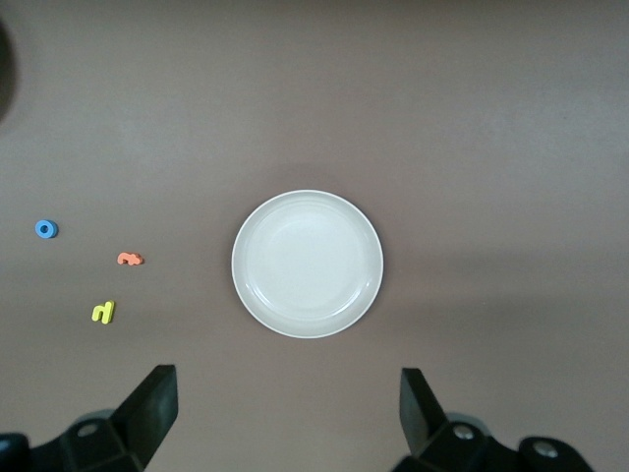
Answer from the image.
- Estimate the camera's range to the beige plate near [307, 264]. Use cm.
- 51.8 cm
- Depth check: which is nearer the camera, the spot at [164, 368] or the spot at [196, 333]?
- the spot at [164, 368]
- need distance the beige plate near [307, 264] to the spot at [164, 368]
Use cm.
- 37.8 cm
